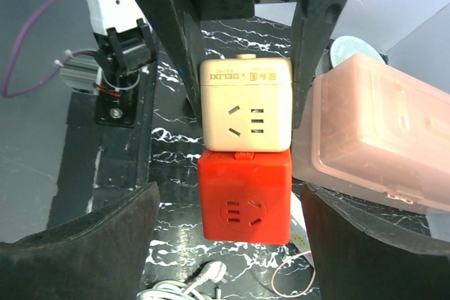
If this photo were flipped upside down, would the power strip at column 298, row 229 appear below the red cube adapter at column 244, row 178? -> no
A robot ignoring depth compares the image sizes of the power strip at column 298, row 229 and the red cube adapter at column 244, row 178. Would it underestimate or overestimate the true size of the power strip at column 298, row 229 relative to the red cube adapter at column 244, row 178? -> underestimate
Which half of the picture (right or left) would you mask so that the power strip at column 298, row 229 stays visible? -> left
